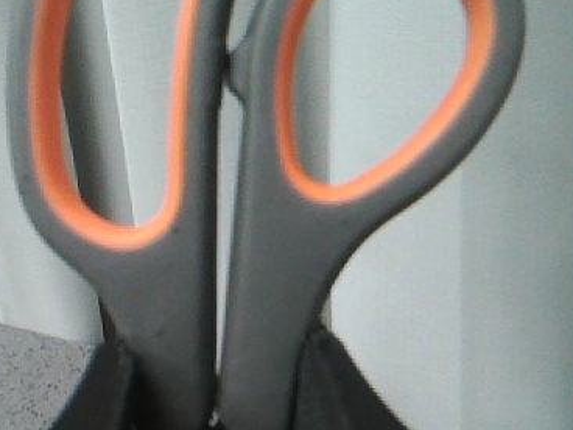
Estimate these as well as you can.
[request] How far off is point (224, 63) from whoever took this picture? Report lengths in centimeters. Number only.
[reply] 11.9
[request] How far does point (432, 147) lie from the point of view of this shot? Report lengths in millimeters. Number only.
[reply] 126
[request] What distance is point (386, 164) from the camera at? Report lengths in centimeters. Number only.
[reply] 12.9
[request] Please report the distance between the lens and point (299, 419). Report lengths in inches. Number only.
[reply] 4.1
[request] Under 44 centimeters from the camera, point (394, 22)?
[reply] yes
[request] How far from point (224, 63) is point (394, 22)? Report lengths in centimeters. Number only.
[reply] 23.2
